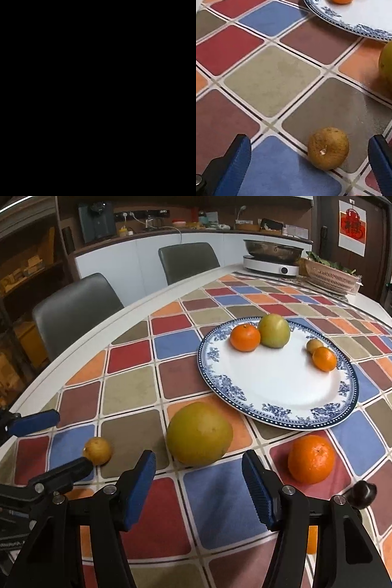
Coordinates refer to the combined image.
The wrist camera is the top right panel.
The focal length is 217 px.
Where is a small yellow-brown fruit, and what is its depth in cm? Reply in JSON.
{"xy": [328, 148], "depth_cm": 12.7}
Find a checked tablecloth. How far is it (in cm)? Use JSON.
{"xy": [273, 71], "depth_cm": 20.1}
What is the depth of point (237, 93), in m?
0.183
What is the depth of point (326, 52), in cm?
21.8
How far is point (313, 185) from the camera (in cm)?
13.2
